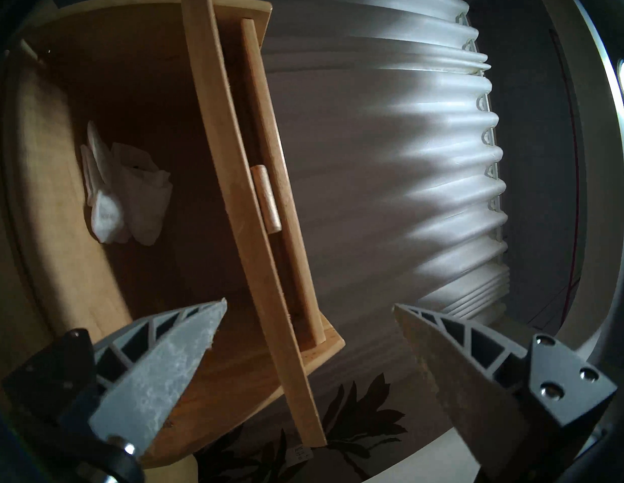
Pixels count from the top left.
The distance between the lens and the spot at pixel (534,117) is 1429 millimetres.
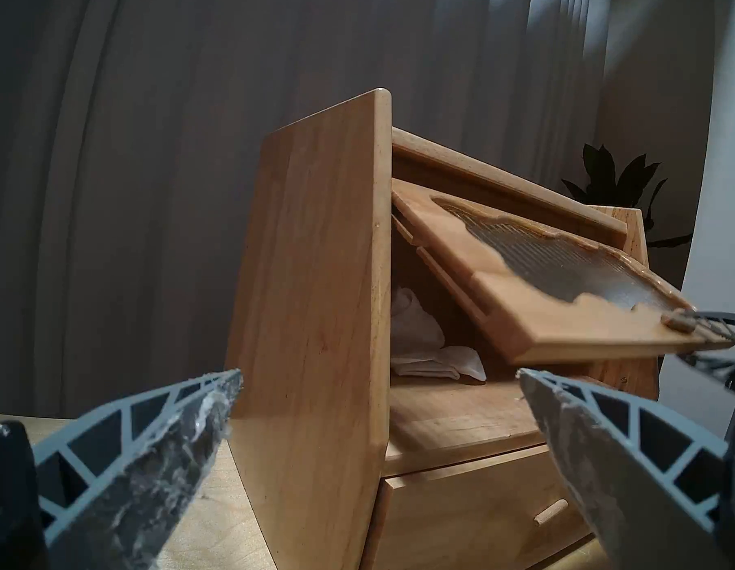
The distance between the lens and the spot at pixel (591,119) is 1641 millimetres.
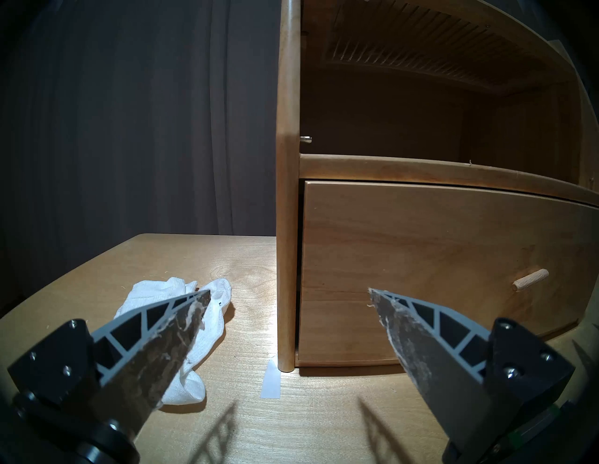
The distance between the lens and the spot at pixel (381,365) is 181 millimetres.
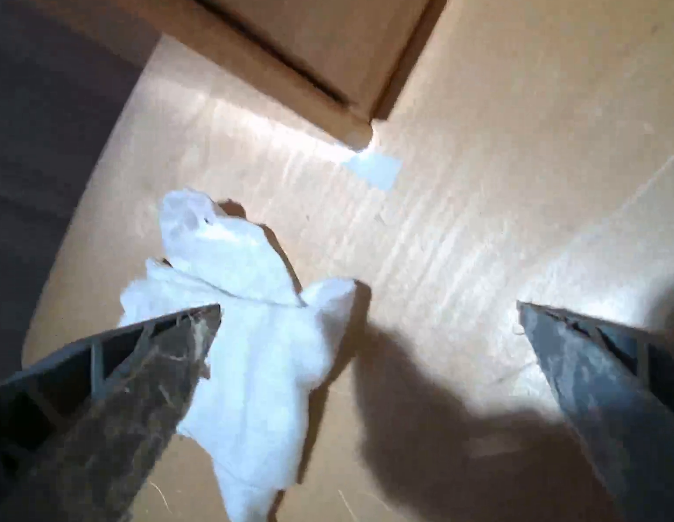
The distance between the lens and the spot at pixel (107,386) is 75 millimetres.
